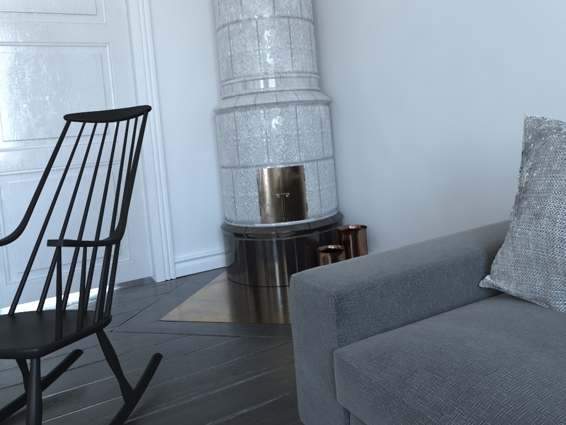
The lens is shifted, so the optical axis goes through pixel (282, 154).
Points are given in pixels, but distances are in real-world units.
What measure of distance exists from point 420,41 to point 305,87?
726 millimetres

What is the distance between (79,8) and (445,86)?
2.13 meters

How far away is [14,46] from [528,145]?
2658mm

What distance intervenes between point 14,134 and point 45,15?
2.31 ft

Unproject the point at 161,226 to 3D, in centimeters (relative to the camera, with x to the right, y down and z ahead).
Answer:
(-76, 45, 304)

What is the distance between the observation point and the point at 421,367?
944mm

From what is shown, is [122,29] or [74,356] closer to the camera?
[74,356]

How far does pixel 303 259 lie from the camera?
107 inches

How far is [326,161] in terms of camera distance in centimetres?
287

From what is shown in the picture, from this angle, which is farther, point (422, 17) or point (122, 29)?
point (122, 29)

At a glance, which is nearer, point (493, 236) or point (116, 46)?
point (493, 236)

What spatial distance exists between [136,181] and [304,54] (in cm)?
130

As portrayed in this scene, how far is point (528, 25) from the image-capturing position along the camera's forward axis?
1855 millimetres

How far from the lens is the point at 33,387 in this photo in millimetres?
1172

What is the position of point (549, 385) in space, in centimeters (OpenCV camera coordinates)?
(46, 40, 83)

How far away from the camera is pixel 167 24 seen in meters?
3.09

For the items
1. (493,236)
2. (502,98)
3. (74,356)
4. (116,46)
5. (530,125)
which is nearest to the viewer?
(530,125)

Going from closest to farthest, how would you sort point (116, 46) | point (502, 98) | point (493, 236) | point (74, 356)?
point (493, 236) < point (74, 356) < point (502, 98) < point (116, 46)

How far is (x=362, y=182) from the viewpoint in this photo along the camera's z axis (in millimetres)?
2853

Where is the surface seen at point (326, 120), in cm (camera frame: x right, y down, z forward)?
(26, -20, 291)

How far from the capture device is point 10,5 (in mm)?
2717

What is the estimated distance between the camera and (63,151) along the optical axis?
284 cm

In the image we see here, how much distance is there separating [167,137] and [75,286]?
1038mm
